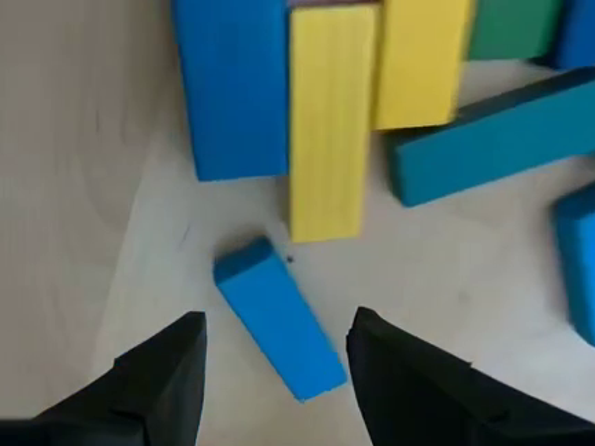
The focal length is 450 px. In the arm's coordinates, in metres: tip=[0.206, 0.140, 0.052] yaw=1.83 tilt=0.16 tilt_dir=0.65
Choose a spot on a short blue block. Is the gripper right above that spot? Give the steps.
Short blue block: at (278, 320)
Spot straight below the gripper: (259, 218)
Error right in the image ≈ 0.006 m
Error up in the image ≈ -0.035 m
Image right, in the arm's axes = (cos(yaw), sin(yaw)) = (cos(1.83), sin(1.83)) = (-0.256, 0.967)
Image up, in the arm's axes = (-sin(yaw), cos(yaw)) = (-0.967, -0.256)
Move = error right * image right + error up * image up = 0.006 * (-0.256, 0.967) + (-0.035) * (-0.967, -0.256) = (0.032, 0.015) m
Target = tip + move = (0.206, 0.140) + (0.032, 0.015) = (0.238, 0.155) m
Distance to move = sqrt(0.032^2 + 0.015^2) = 0.035 m
Lined up (within 0.02 m)? 0.035 >= 0.02, so no
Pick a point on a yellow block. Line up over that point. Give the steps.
Yellow block: at (329, 117)
Spot straight below the gripper: (259, 218)
Error right in the image ≈ 0.018 m
Error up in the image ≈ 0.040 m
Image right, in the arm's axes = (cos(yaw), sin(yaw)) = (cos(1.83), sin(1.83)) = (-0.256, 0.967)
Image up, in the arm's axes = (-sin(yaw), cos(yaw)) = (-0.967, -0.256)
Move = error right * image right + error up * image up = 0.018 * (-0.256, 0.967) + 0.040 * (-0.967, -0.256) = (-0.043, 0.007) m
Target = tip + move = (0.206, 0.140) + (-0.043, 0.007) = (0.163, 0.147) m
Distance to move = sqrt((-0.043)^2 + 0.007^2) = 0.044 m
Lined up before moving (within 0.02 m)? 0.044 >= 0.02, so no
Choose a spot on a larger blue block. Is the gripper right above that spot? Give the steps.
Larger blue block: at (227, 84)
Spot straight below the gripper: (259, 218)
Error right in the image ≈ -0.012 m
Error up in the image ≈ 0.050 m
Image right, in the arm's axes = (cos(yaw), sin(yaw)) = (cos(1.83), sin(1.83)) = (-0.256, 0.967)
Image up, in the arm's axes = (-sin(yaw), cos(yaw)) = (-0.967, -0.256)
Move = error right * image right + error up * image up = -0.012 * (-0.256, 0.967) + 0.050 * (-0.967, -0.256) = (-0.045, -0.024) m
Target = tip + move = (0.206, 0.140) + (-0.045, -0.024) = (0.161, 0.116) m
Distance to move = sqrt((-0.045)^2 + (-0.024)^2) = 0.051 m
Lined up (within 0.02 m)? 0.051 >= 0.02, so no
